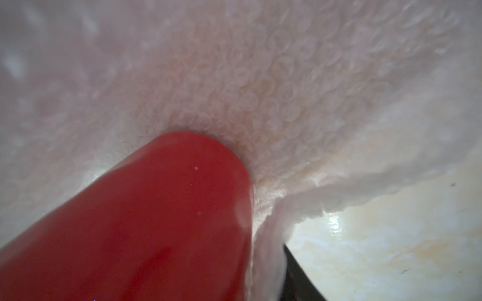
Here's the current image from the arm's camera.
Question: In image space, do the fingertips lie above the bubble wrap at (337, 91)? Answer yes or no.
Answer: no

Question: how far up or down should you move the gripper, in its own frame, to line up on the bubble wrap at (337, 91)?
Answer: 7.3 cm up

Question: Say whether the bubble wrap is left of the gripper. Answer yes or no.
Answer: no

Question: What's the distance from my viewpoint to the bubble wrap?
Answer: 8.3 cm

